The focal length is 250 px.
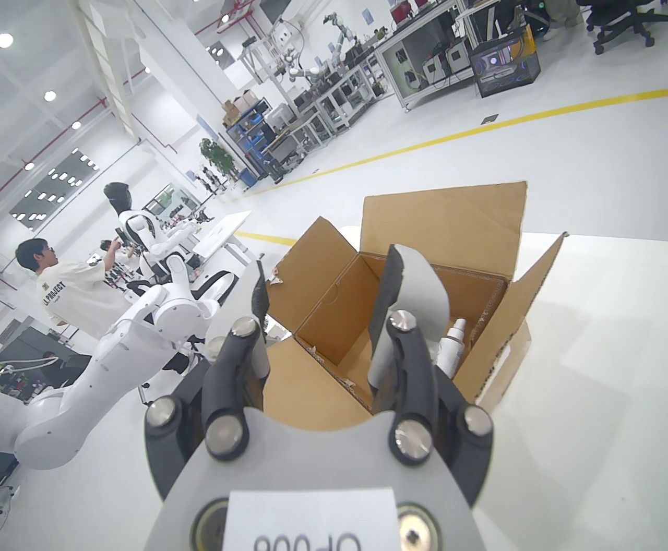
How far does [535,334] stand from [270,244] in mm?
3114

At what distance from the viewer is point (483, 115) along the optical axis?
7.142 feet

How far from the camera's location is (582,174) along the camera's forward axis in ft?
3.94

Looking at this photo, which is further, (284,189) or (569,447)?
(284,189)

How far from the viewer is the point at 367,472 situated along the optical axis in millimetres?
52

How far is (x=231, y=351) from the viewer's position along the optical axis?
80 mm

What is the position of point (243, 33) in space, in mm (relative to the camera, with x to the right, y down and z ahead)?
(-2048, -5926, 5988)

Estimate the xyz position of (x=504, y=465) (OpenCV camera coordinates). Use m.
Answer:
(0.240, 0.265, 0.302)

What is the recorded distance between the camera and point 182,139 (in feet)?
22.08

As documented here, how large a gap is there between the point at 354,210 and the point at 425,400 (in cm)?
252.6

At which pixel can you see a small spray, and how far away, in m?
(451,345), 0.419 m

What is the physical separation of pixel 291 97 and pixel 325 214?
438.6 centimetres

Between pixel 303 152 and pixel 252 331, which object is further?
pixel 303 152

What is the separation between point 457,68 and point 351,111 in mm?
2686

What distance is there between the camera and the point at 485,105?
7.461 ft

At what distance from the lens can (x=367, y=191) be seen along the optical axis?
259.6 centimetres

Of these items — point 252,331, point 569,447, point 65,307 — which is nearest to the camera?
point 252,331

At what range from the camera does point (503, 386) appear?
0.35m
